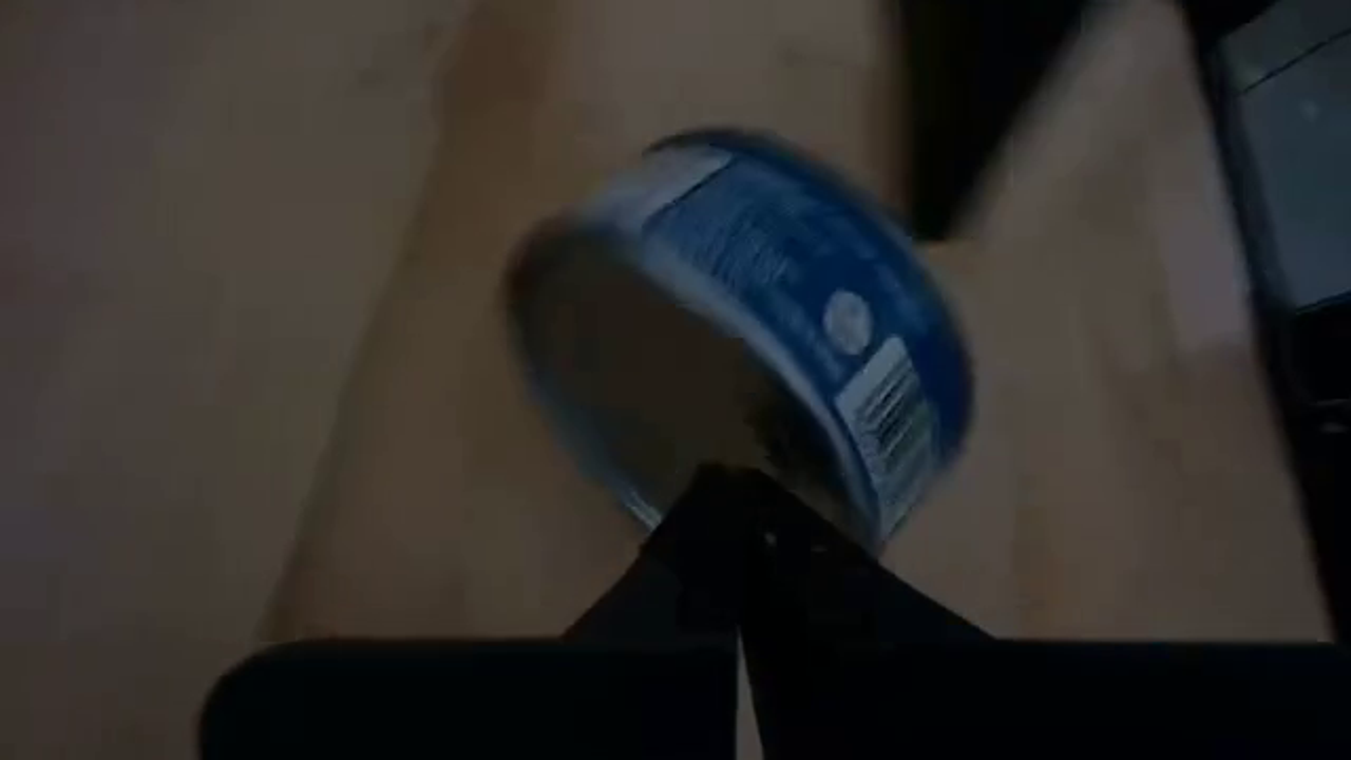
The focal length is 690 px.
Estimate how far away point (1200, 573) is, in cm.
22.5
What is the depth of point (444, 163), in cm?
16.9
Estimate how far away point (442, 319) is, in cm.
15.6
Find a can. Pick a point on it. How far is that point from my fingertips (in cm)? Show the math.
Where the fingertips would meet: at (744, 505), depth: about 11.0 cm
Can: at (739, 336), depth: about 9.2 cm
Ahead = object depth - fingertip depth = 9.2 - 11.0 = -1.8 cm
Right of the fingertips: about -0.2 cm
Down from the fingertips: about -2.6 cm
Straight-line distance = sqrt(ahead^2 + right^2 + down^2) = sqrt((-1.8)^2 + (-0.2)^2 + (-2.6)^2) = 3.2 cm
